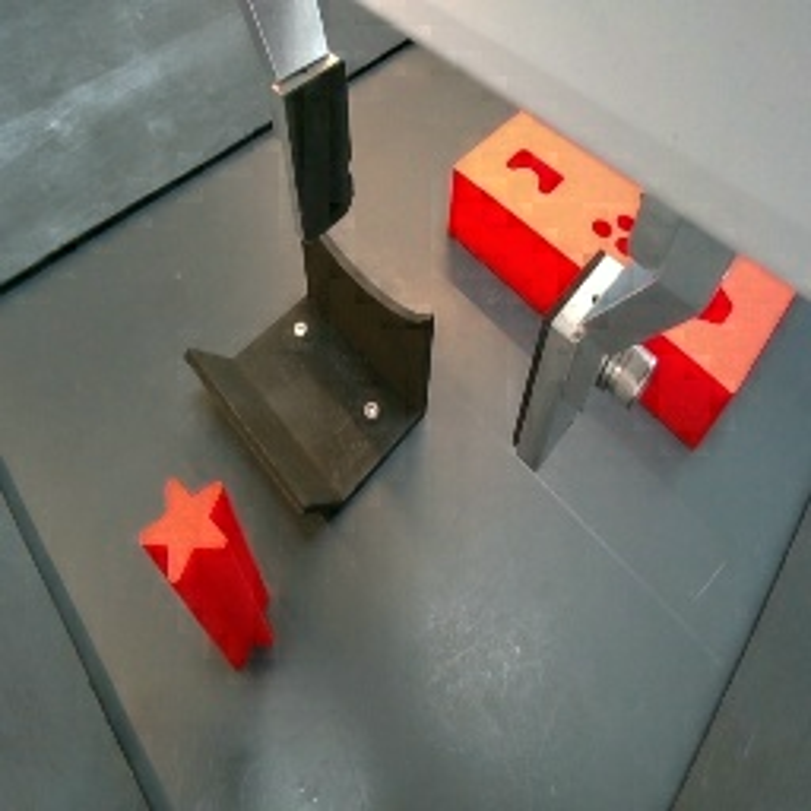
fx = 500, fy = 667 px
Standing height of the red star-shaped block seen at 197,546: 10.1 cm
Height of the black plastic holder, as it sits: 6.2 cm
